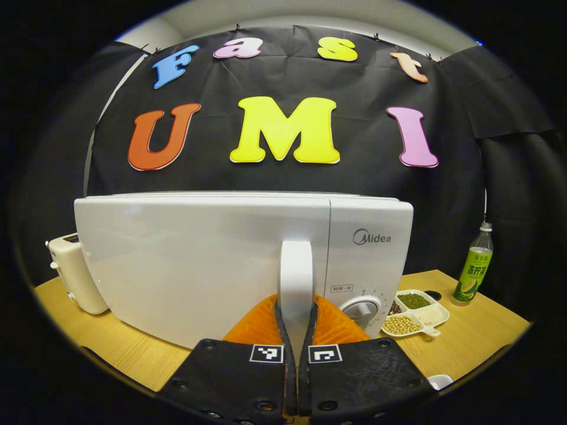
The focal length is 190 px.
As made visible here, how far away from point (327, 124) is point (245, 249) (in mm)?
546

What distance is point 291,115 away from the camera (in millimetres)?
525

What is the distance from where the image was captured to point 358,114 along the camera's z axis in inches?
20.24

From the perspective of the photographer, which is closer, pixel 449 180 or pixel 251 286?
pixel 251 286

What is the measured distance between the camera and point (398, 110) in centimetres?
49.5

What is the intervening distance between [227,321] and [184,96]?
788 millimetres

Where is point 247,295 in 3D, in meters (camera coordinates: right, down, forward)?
(-0.030, 0.074, 0.134)

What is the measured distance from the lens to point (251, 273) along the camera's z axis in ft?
0.43

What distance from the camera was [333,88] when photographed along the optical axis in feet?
1.69

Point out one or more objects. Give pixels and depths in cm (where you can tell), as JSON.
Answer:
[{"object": "white microwave", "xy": [202, 260], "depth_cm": 13.1}, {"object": "cream toaster", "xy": [72, 278]}]

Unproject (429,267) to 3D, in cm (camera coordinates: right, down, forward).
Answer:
(54.6, 23.6, 52.9)

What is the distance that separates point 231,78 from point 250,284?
29.68 inches

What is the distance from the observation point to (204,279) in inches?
5.23

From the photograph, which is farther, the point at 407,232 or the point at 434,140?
the point at 434,140

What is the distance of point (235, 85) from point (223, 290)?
716mm

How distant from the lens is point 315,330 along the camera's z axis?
0.09 m

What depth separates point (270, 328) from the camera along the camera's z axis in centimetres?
9.0
